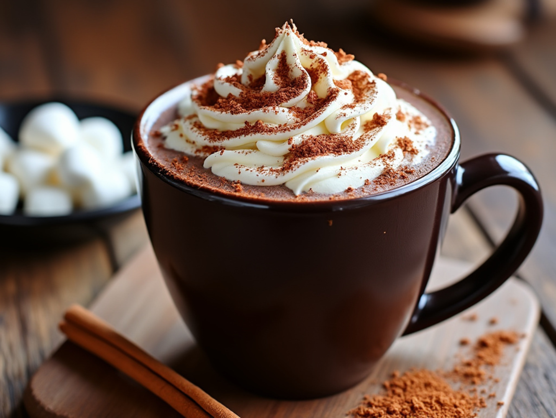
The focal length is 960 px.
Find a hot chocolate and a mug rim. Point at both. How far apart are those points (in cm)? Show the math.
Hot chocolate: pixel (305, 217), depth: about 25.6 cm
Mug rim: pixel (280, 205), depth: about 25.5 cm
Gap in the image plane: about 0.7 cm
Depth gap = 25.6 - 25.5 = 0.1 cm
Total distance = sqrt(gap in the image plane^2 + depth gap^2) = sqrt(0.7^2 + 0.1^2) = 0.7 cm
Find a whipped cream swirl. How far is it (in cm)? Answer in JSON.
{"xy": [298, 119], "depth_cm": 27.6}
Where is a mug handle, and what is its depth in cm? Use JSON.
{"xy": [506, 249], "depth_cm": 30.3}
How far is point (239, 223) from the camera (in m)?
0.261
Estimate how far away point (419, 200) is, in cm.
26.5
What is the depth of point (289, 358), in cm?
28.9
